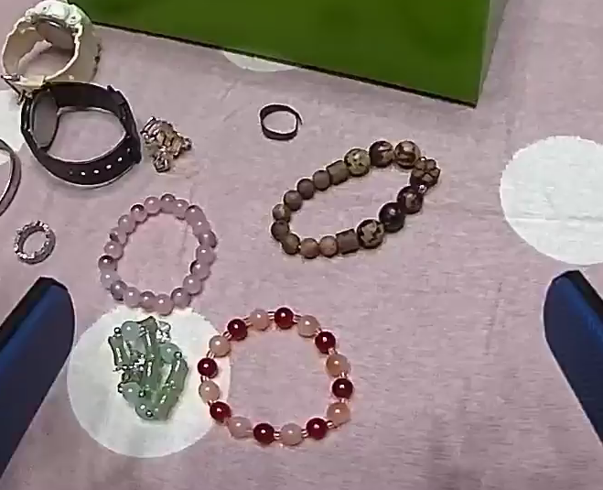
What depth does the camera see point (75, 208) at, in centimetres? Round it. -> 27 centimetres
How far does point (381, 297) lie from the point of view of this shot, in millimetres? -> 230 millimetres
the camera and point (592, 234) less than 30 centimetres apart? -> yep
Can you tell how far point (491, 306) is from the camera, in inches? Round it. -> 9 inches
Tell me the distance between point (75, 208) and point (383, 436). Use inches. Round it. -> 7 inches
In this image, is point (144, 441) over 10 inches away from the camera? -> nope
